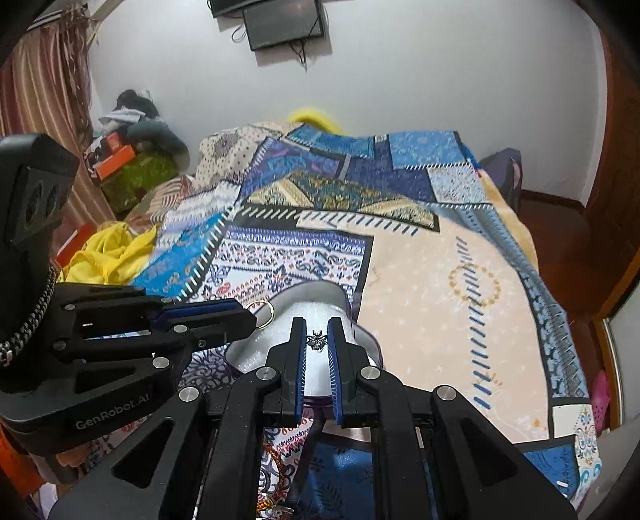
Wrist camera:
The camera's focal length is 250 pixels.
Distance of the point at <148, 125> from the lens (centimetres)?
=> The point at <148, 125> sits about 114.3 cm away.
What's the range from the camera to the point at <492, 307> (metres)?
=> Around 0.165 m.
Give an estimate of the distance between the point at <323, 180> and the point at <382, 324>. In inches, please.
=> ~8.4 in
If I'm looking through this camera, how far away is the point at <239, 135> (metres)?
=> About 0.553 m.
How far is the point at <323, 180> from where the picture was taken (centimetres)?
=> 31.8 cm or so.
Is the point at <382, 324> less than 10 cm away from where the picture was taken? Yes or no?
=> no
